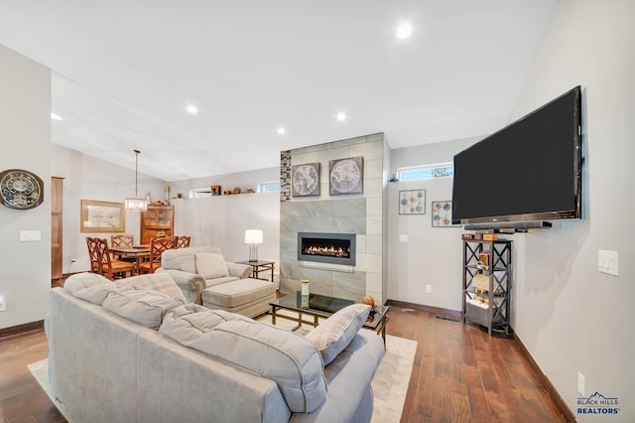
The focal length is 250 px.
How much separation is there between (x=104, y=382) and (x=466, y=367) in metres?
2.73

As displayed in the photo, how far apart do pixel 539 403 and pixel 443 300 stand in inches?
74.3

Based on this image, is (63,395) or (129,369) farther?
(63,395)

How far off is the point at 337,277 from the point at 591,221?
3114mm

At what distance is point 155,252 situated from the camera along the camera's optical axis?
193 inches

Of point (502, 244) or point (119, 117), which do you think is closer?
point (502, 244)

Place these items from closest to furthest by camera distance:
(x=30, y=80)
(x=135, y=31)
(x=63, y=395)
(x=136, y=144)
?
(x=63, y=395), (x=135, y=31), (x=30, y=80), (x=136, y=144)

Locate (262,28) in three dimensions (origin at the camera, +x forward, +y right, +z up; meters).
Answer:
(2.26, -0.50, 1.67)

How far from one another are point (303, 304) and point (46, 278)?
3341mm

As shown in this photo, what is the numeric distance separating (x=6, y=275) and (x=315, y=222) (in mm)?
3933

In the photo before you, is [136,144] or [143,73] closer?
[143,73]

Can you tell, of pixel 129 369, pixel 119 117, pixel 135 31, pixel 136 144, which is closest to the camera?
pixel 129 369

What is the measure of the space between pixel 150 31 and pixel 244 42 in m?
0.92

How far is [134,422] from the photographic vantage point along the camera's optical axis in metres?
1.11

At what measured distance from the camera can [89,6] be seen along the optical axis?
2260 millimetres

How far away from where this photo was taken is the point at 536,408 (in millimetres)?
1792

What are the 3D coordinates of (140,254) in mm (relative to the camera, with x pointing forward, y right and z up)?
(4715, -3375, -823)

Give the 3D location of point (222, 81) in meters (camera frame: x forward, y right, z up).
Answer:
(3.03, -1.16, 1.59)

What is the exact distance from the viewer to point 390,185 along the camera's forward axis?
419 cm

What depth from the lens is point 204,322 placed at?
109 centimetres

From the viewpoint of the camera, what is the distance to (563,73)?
181 centimetres

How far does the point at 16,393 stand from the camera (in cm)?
188

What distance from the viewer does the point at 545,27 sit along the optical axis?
2.05m
